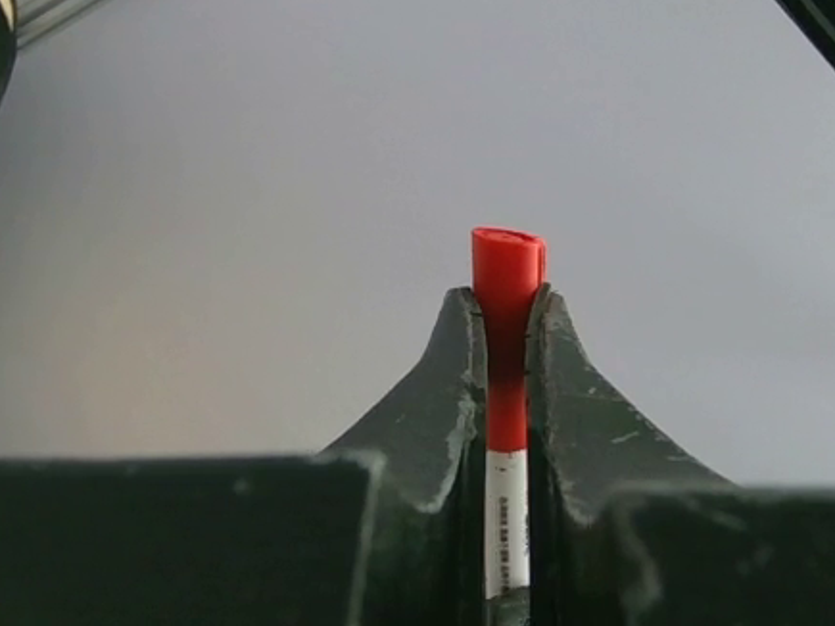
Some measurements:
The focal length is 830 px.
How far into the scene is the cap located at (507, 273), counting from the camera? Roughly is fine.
15 cm

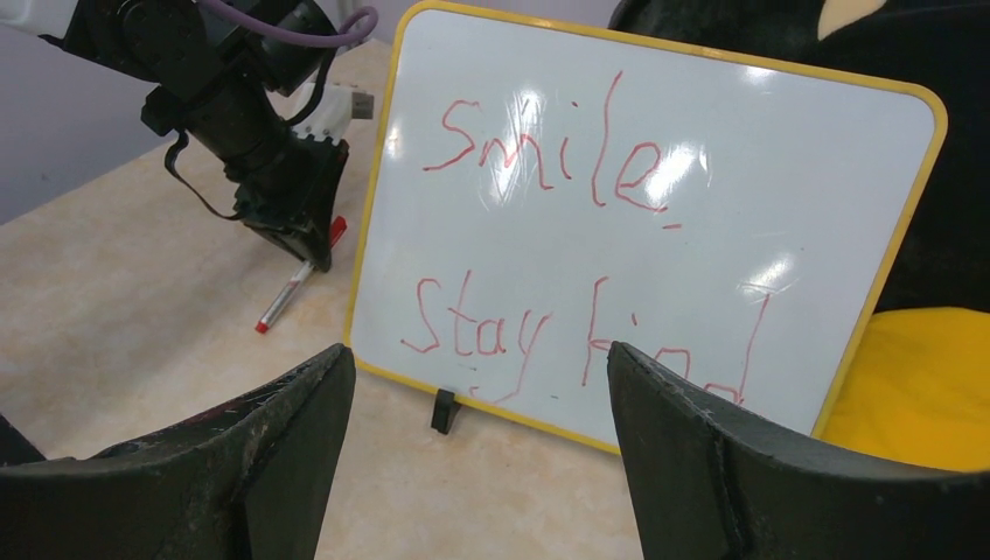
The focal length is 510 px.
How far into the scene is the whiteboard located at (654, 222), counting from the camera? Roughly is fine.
33 cm

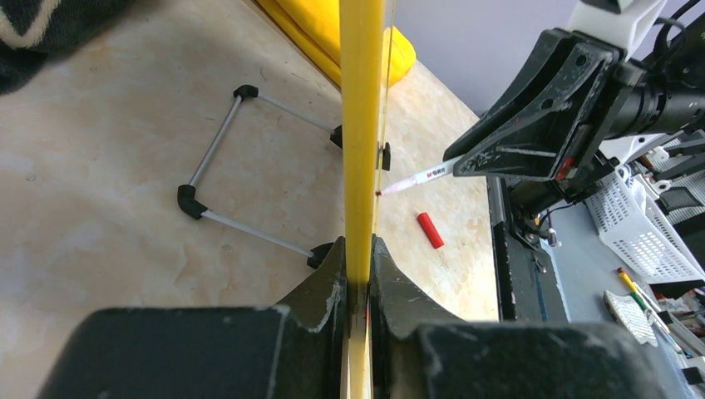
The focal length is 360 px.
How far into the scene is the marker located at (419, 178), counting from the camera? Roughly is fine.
28 cm

